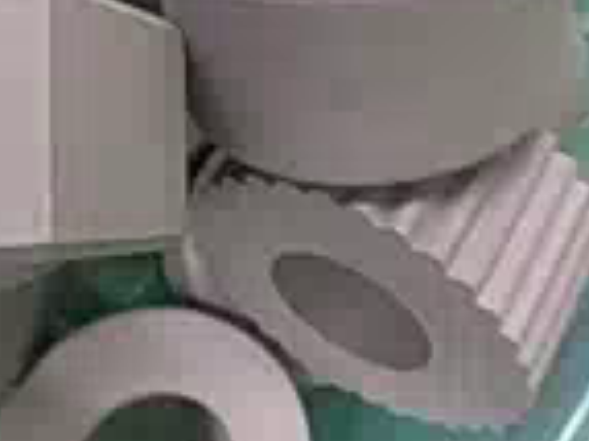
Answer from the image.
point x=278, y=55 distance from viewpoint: 18.9 cm.
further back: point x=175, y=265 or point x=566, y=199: Point x=175, y=265.
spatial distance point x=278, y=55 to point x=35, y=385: 12.3 cm.
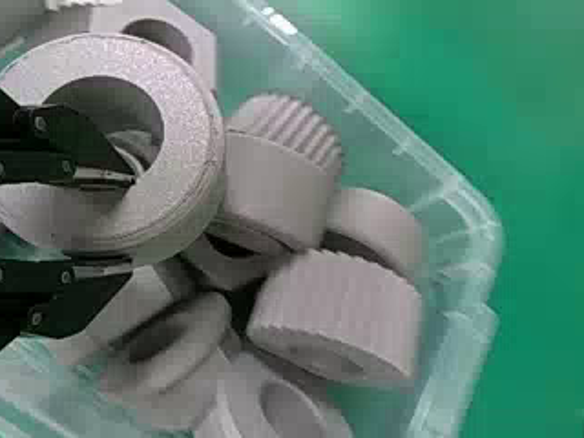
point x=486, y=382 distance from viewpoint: 41.6 cm.
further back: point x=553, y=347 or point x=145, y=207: Point x=553, y=347.
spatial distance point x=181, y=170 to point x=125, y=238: 3.3 cm.
